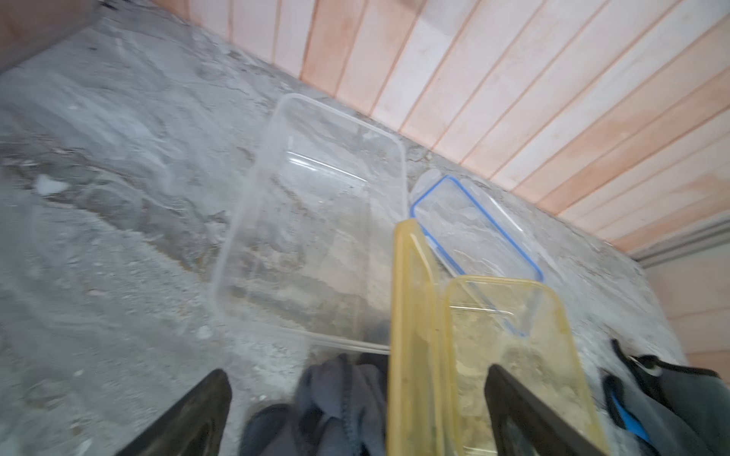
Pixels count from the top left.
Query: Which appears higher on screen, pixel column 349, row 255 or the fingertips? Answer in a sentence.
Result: In the 2D image, pixel column 349, row 255 appears higher than the fingertips.
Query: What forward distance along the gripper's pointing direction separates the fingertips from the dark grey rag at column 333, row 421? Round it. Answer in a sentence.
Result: The along-axis distance from the fingertips to the dark grey rag at column 333, row 421 works out to 5 centimeters.
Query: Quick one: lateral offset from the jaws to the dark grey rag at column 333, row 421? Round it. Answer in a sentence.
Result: The lateral shift required before the jaws line up with the dark grey rag at column 333, row 421 is 2 centimeters to the left.
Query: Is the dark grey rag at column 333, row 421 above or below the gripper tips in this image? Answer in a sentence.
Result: In the image, the dark grey rag at column 333, row 421 is below the gripper tips.
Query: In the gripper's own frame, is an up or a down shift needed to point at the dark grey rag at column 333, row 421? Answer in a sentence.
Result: In gripper coordinates, pointing straight at the dark grey rag at column 333, row 421 requires the gripper to move down.
